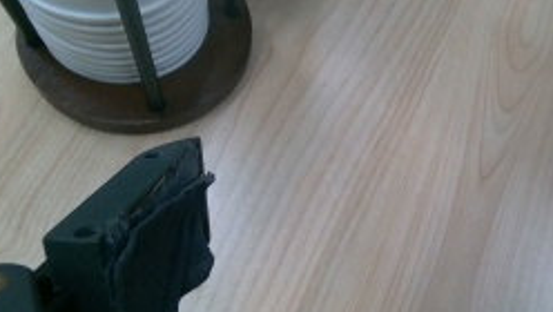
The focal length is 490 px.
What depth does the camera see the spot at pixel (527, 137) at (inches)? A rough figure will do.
10
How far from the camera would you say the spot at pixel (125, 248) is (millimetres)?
73
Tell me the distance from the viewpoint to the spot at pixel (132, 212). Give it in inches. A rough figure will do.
3
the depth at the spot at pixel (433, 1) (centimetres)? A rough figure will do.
28
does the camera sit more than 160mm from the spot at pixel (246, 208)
Yep
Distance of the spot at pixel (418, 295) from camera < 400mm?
Yep
